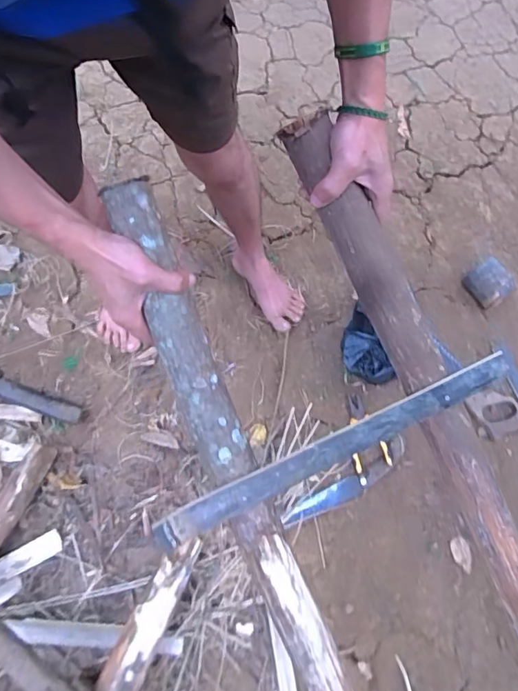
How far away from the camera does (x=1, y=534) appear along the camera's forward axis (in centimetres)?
103.3

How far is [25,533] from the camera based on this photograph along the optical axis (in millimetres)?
1102

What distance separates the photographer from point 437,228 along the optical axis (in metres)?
1.202

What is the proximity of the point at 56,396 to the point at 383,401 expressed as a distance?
71.7cm

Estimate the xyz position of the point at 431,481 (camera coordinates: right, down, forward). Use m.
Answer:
(0.362, 0.263, 1.106)

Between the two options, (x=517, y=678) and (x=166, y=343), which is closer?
(x=166, y=343)

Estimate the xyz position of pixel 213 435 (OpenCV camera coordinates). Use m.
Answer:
(-0.045, 0.082, 0.532)

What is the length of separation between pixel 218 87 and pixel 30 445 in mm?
868

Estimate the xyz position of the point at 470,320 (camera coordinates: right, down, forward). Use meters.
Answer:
(0.500, -0.073, 1.162)

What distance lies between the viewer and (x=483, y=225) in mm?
1194

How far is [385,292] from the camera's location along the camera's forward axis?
0.529 metres

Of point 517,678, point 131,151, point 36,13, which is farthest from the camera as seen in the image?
point 131,151

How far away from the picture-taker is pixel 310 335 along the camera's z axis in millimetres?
1173

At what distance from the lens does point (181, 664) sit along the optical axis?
3.429ft

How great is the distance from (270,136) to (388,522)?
0.962 meters

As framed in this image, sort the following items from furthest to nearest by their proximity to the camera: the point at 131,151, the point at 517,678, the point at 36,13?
the point at 131,151
the point at 517,678
the point at 36,13

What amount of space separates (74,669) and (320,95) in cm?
140.0

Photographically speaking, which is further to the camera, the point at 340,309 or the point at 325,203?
the point at 340,309

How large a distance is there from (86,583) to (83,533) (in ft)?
0.285

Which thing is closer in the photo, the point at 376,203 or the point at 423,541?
the point at 376,203

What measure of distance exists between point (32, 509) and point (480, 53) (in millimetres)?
1636

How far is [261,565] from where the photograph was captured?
57.1cm

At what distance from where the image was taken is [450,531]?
3.572ft
